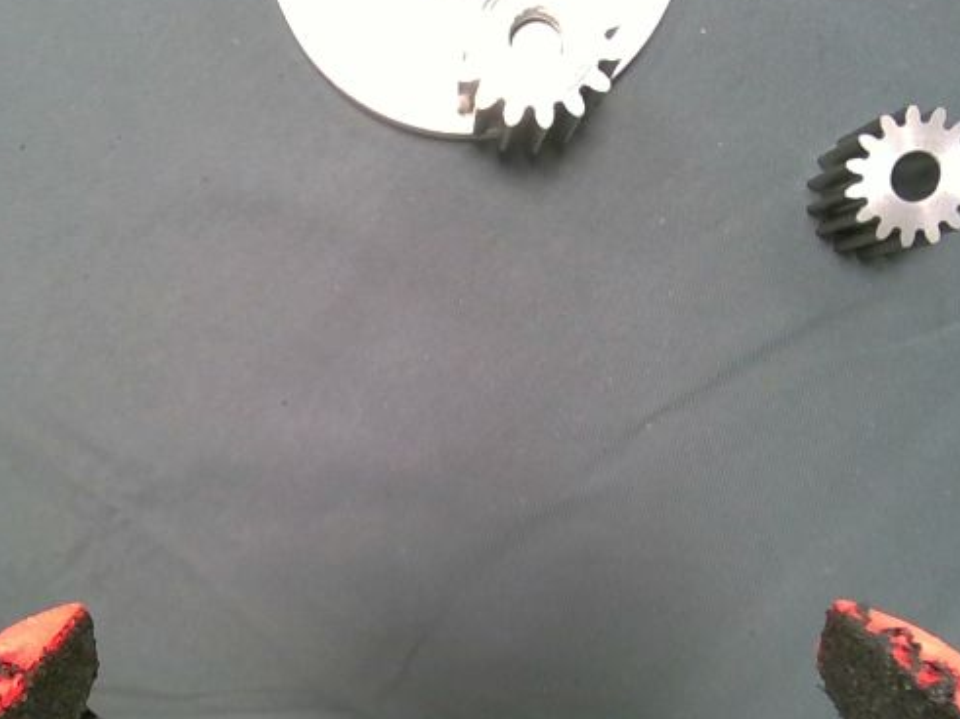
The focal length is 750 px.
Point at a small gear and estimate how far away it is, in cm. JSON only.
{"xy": [892, 186], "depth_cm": 23.2}
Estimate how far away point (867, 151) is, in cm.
22.3
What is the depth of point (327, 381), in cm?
25.8
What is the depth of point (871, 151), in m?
0.223
